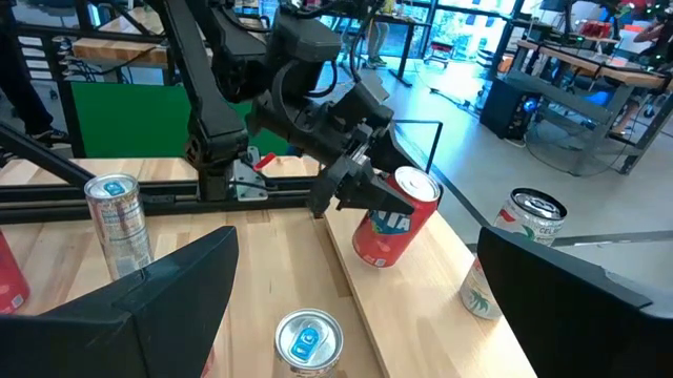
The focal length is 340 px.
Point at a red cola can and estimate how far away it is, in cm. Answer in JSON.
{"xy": [386, 230], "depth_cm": 38.7}
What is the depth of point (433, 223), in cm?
55.5
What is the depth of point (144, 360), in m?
0.062
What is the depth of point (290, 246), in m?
0.531
